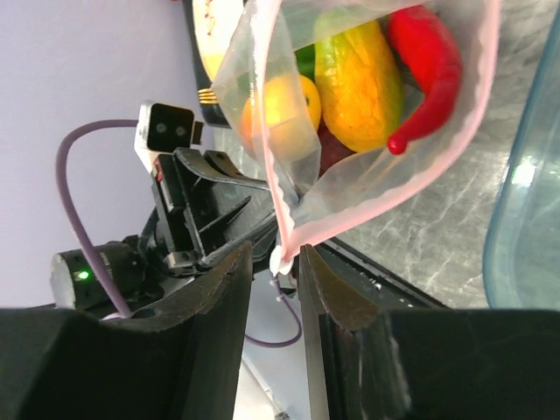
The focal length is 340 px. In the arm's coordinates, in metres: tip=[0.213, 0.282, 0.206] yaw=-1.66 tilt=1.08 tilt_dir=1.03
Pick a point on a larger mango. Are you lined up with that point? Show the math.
Larger mango: pixel (359, 82)
Spot straight below the gripper: (522, 169)
Gap right in the picture ~ -0.073 m
Gap up in the picture ~ 0.054 m
Picture right, in the arm's axes = (cos(yaw), sin(yaw)) = (cos(-1.66), sin(-1.66)) = (-0.089, -0.996)
Picture up, in the arm's axes = (-sin(yaw), cos(yaw)) = (0.996, -0.089)
Move = gap right * picture right + gap up * picture up = -0.073 * (-0.089, -0.996) + 0.054 * (0.996, -0.089) = (0.060, 0.068) m
Goal = tip + move = (0.213, 0.282) + (0.060, 0.068) = (0.273, 0.350) m
Distance to move = sqrt(0.060**2 + 0.068**2) = 0.091 m
Lined up (within 0.02 m)? 0.091 >= 0.02, so no
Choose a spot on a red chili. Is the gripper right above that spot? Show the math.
Red chili: pixel (424, 44)
Spot straight below the gripper: (522, 169)
Gap right in the picture ~ -0.043 m
Gap up in the picture ~ 0.077 m
Picture right, in the arm's axes = (cos(yaw), sin(yaw)) = (cos(-1.66), sin(-1.66)) = (-0.089, -0.996)
Picture up, in the arm's axes = (-sin(yaw), cos(yaw)) = (0.996, -0.089)
Move = gap right * picture right + gap up * picture up = -0.043 * (-0.089, -0.996) + 0.077 * (0.996, -0.089) = (0.081, 0.036) m
Goal = tip + move = (0.213, 0.282) + (0.081, 0.036) = (0.294, 0.318) m
Distance to move = sqrt(0.081**2 + 0.036**2) = 0.089 m
Lined up (within 0.02 m)? 0.089 >= 0.02, so no
